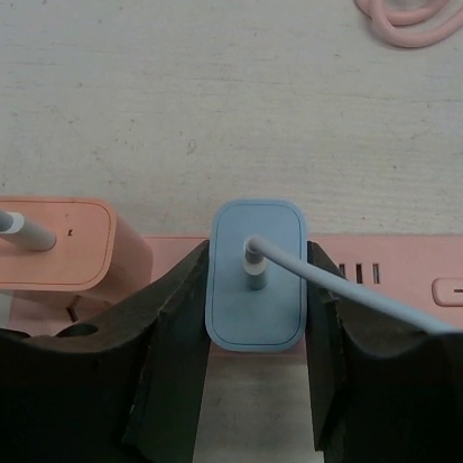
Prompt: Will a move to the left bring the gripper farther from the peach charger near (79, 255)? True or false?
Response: false

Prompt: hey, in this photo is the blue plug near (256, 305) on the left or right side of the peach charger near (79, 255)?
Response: right

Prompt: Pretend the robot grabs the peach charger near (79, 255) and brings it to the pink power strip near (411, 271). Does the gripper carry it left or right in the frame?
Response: right

